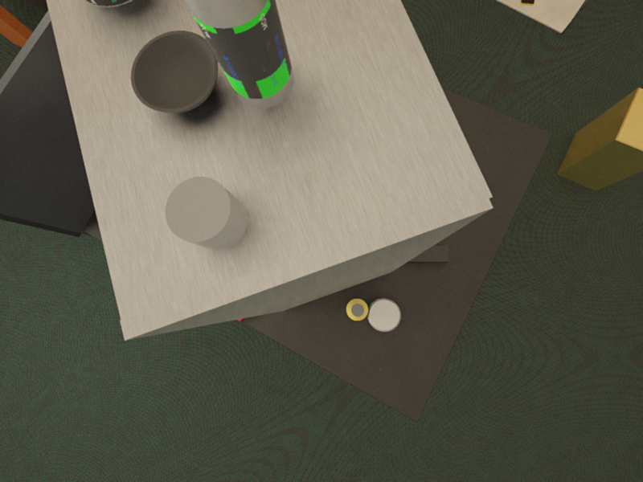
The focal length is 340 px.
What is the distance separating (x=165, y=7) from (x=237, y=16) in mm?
180

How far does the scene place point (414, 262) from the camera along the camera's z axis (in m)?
0.926

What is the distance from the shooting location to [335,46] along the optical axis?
0.308 meters

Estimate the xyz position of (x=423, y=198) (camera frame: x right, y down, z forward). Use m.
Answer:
(0.082, -0.034, 0.279)

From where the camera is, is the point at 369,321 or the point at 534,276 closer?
the point at 369,321

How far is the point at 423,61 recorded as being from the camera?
29.9 cm

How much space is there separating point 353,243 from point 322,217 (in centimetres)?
3.3

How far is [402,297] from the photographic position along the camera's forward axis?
3.055 feet

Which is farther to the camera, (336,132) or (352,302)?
(352,302)

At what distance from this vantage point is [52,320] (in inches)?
69.18

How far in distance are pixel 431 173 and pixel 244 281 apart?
176 millimetres

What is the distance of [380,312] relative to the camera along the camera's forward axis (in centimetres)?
89.6

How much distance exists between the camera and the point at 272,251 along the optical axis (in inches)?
11.08

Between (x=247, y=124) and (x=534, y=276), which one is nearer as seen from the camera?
(x=247, y=124)

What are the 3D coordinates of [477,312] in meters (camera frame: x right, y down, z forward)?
(0.727, 0.331, 1.600)

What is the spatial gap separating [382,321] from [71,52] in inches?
31.11

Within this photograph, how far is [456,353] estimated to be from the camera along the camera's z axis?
1.578m
